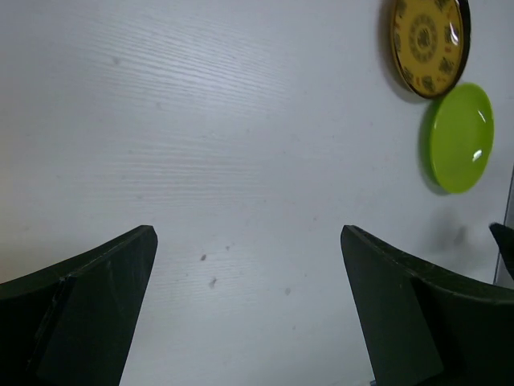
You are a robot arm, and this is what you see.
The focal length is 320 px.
Estimate the distance between the fingertips and the gold plate located at (430,30).

377 mm

